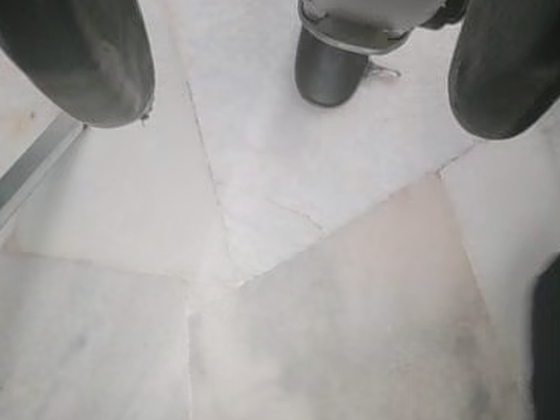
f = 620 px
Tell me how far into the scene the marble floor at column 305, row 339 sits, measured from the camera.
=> 62.2 cm
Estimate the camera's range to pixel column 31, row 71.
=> 7.8 cm
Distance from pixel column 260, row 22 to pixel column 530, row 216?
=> 32.5 cm
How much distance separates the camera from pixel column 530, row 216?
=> 60.2 cm
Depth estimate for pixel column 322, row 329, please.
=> 62.0 cm
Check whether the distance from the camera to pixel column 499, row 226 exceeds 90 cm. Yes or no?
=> no
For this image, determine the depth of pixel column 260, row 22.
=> 58.7 cm
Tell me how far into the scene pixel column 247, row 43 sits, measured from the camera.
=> 58.9 cm
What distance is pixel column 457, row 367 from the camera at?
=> 62.0 cm
